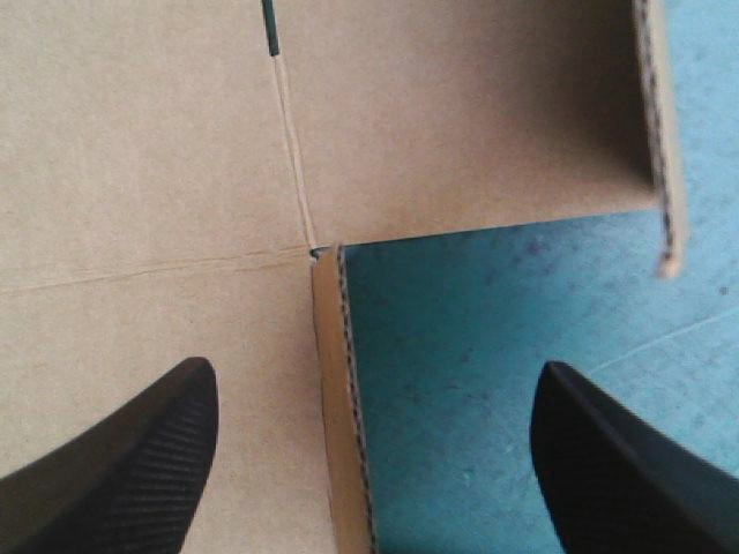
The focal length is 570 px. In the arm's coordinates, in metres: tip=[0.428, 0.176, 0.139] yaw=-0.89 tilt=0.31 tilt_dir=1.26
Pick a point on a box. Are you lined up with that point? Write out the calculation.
Box: pixel (188, 147)
Going straight down, the gripper lands at: (404, 333)
Gap right in the image ≈ -0.071 m
Gap up in the image ≈ 0.058 m
Image right, in the arm's axes = (cos(yaw), sin(yaw)) = (cos(-0.89), sin(-0.89)) = (0.629, -0.777)
Image up, in the arm's axes = (-sin(yaw), cos(yaw)) = (0.777, 0.629)
Move = gap right × image right + gap up × image up = -0.071 × (0.629, -0.777) + 0.058 × (0.777, 0.629) = (0.000, 0.092) m
New position = tip + move = (0.428, 0.176) + (0.000, 0.092) = (0.428, 0.268) m
Length of the move = √(0.000² + 0.092²) = 0.092 m
Lined up (within 0.02 m)? 0.092 ≥ 0.02, so no
